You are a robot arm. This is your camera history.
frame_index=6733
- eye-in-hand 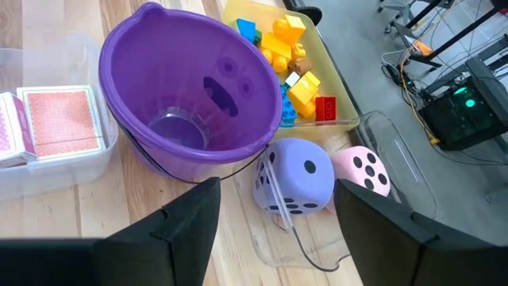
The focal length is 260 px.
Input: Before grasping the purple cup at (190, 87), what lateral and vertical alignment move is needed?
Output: left: 0.093m / up: 0.006m
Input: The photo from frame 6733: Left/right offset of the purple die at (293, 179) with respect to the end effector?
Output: right: 0.035m
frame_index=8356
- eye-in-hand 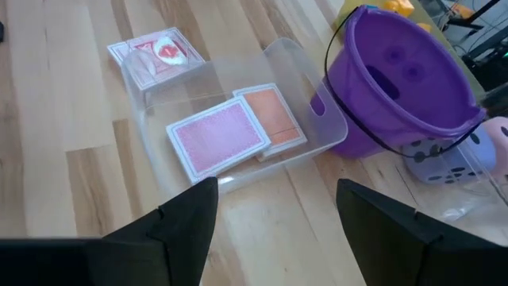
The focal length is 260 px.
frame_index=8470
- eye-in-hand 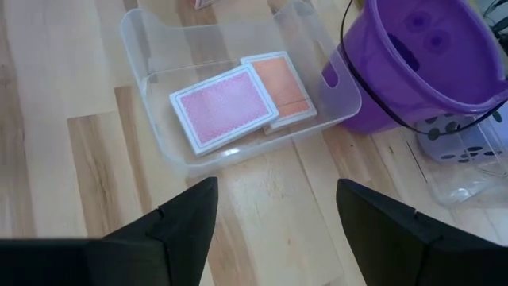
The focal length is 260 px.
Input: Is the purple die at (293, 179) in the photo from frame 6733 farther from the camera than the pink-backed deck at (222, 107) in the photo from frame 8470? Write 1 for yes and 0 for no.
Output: 1
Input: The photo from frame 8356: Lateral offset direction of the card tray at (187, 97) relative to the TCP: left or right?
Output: left
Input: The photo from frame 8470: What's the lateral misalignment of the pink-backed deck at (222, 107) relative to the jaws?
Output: left: 0.042m
